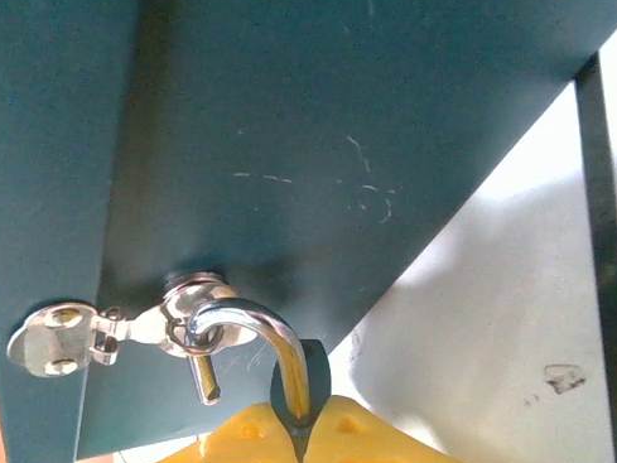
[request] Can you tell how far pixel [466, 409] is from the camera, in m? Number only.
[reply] 0.088
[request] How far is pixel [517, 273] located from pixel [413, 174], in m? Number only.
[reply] 0.023
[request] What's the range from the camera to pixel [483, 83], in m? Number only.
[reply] 0.067
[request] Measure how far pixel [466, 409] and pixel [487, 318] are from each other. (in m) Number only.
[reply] 0.018
